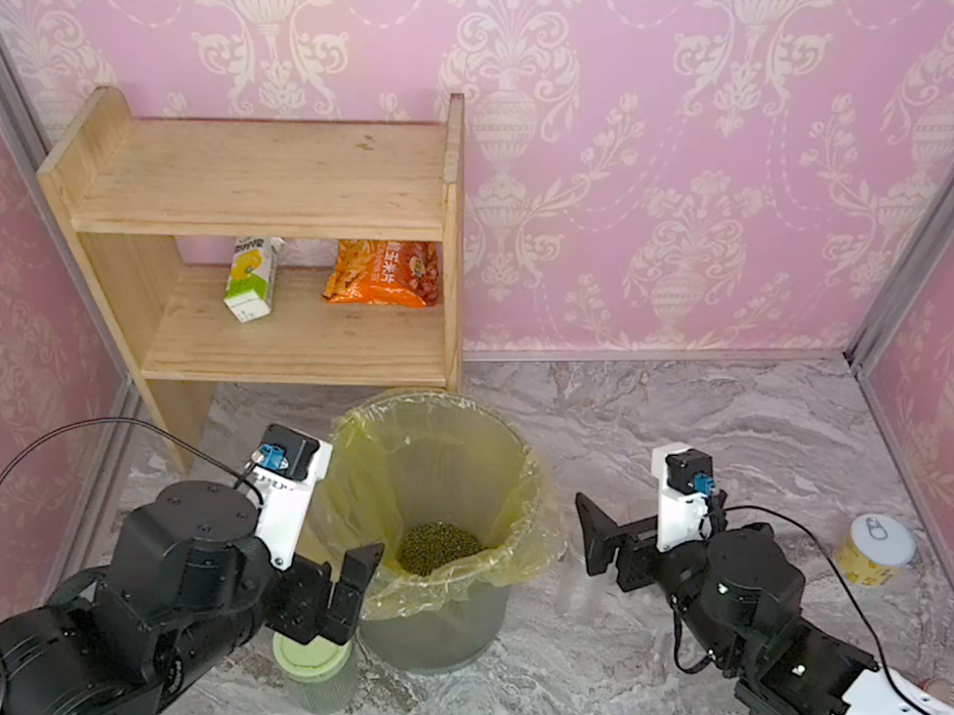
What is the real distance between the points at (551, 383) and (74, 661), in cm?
89.0
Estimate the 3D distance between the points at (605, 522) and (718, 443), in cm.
50.5
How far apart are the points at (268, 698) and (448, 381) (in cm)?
42.7
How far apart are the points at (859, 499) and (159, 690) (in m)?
0.968
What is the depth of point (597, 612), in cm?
94.6
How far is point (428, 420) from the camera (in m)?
0.831
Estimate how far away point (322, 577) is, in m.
0.515
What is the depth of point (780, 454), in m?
1.109
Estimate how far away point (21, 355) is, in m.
0.969
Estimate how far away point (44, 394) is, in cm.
102.9
